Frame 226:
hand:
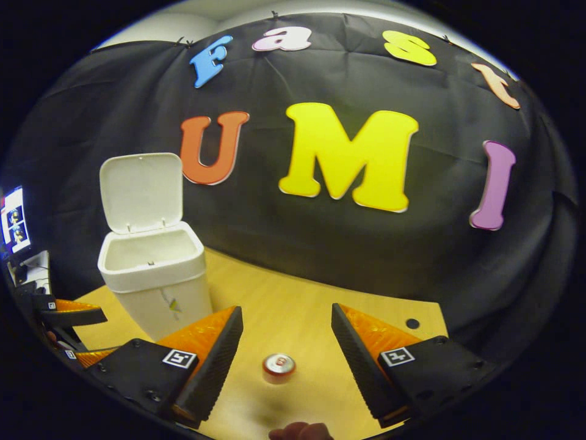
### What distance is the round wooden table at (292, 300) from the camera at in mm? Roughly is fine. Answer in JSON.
{"answer_mm": 566}

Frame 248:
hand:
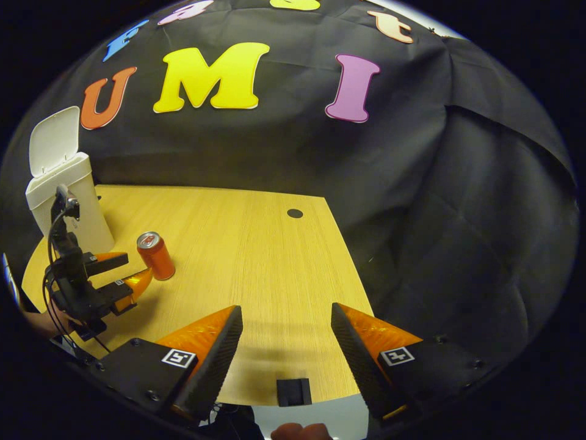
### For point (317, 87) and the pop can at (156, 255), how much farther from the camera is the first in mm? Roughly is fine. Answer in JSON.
{"answer_mm": 158}

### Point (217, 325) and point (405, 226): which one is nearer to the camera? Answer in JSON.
{"answer": "point (217, 325)"}

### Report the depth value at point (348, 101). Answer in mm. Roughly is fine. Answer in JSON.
{"answer_mm": 504}

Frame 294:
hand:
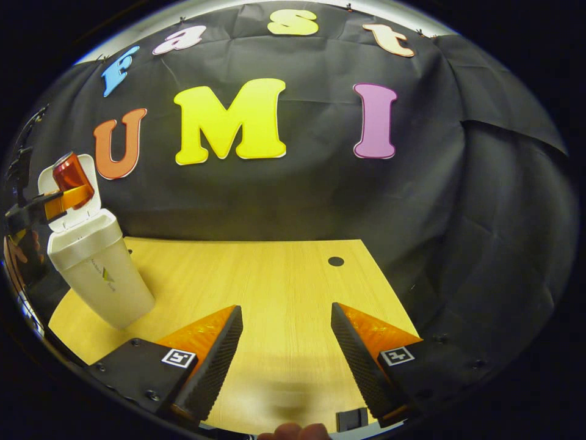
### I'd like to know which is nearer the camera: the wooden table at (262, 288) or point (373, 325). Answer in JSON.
{"answer": "point (373, 325)"}

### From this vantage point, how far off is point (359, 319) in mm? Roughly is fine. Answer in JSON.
{"answer_mm": 114}

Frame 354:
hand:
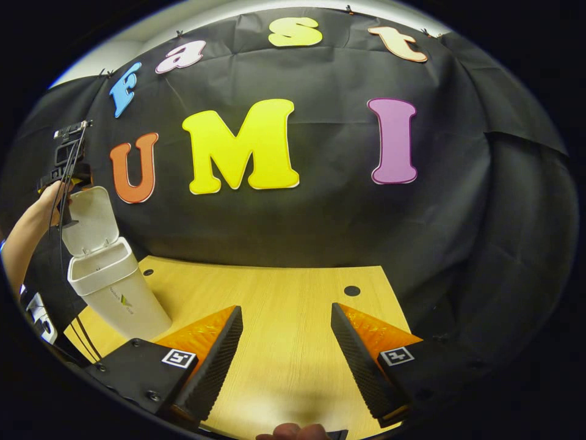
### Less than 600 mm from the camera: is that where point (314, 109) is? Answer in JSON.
{"answer": true}

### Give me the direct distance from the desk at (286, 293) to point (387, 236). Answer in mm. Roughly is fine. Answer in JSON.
{"answer_mm": 400}

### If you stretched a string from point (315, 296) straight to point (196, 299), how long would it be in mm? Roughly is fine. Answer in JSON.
{"answer_mm": 399}

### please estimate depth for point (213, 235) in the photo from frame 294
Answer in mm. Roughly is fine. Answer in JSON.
{"answer_mm": 703}

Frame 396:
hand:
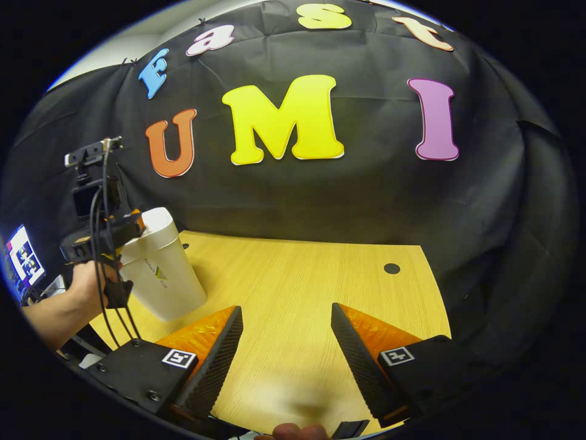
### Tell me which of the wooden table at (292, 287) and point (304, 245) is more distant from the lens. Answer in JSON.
{"answer": "point (304, 245)"}

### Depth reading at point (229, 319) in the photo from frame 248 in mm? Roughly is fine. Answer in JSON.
{"answer_mm": 117}

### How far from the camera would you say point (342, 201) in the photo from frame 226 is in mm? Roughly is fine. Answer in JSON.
{"answer_mm": 515}

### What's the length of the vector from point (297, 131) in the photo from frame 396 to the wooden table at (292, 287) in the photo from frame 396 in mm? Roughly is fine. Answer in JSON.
{"answer_mm": 511}

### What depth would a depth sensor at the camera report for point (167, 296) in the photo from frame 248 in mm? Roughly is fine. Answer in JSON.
{"answer_mm": 318}

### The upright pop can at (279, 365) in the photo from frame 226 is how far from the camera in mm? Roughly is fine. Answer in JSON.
{"answer_mm": 247}

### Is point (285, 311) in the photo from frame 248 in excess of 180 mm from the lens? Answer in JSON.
{"answer": true}

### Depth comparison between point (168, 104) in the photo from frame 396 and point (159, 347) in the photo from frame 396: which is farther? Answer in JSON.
{"answer": "point (168, 104) in the photo from frame 396"}

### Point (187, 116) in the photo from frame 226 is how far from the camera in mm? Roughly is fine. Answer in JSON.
{"answer_mm": 610}

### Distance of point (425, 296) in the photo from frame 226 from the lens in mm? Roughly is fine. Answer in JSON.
{"answer_mm": 526}

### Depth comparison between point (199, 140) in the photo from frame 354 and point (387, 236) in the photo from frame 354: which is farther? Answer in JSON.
{"answer": "point (387, 236) in the photo from frame 354"}

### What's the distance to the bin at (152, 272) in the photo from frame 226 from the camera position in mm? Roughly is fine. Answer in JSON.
{"answer_mm": 218}

